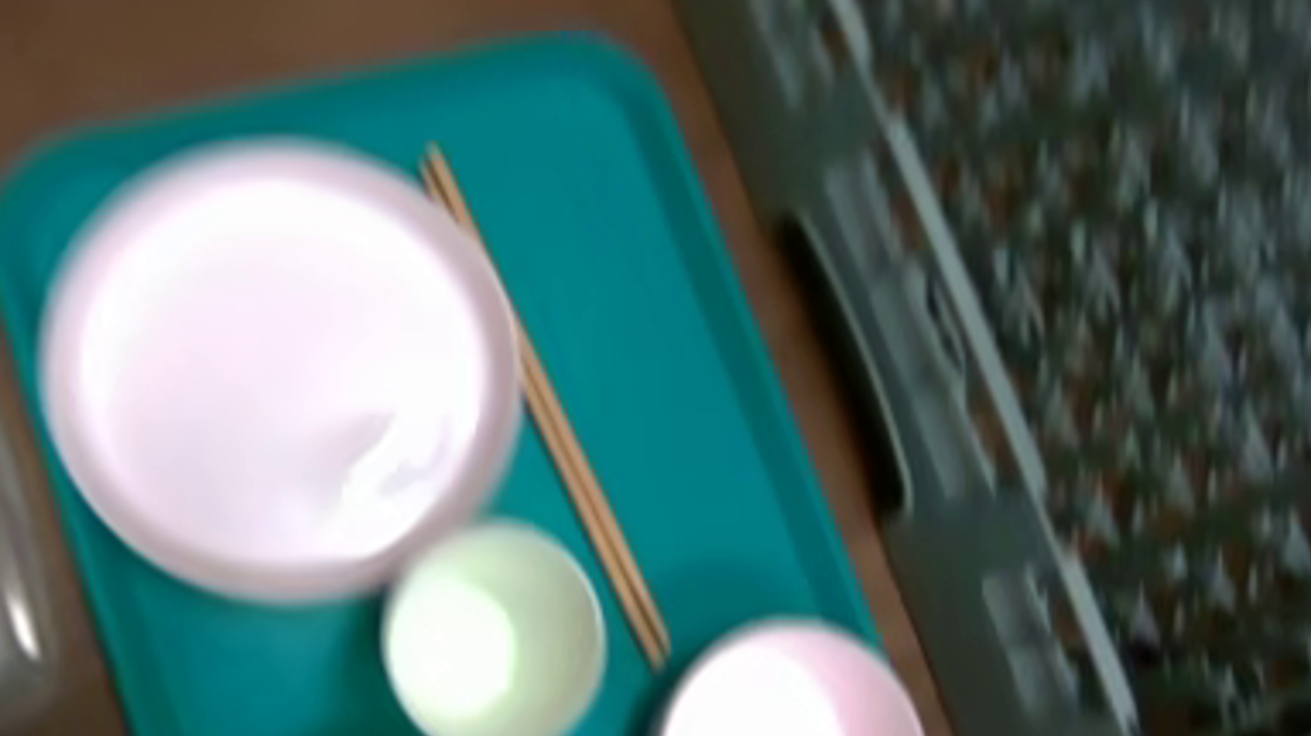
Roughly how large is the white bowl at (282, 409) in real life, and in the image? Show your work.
True span ≈ 18.7 cm
Opposite edges: (42, 371), (515, 371)
Span in pixels = 515 - 42 = 473 px
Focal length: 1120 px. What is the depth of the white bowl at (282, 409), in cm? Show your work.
Depth = focal length × true span / span in pixels = 1120 × 18.7 / 473 = 44.3 cm
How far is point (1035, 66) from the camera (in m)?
0.588
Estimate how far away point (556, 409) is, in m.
0.487
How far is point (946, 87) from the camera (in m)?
0.570
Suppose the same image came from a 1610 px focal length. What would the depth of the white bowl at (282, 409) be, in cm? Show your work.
Depth = focal length × true span / span in pixels = 1610 × 18.7 / 473 = 63.7 cm
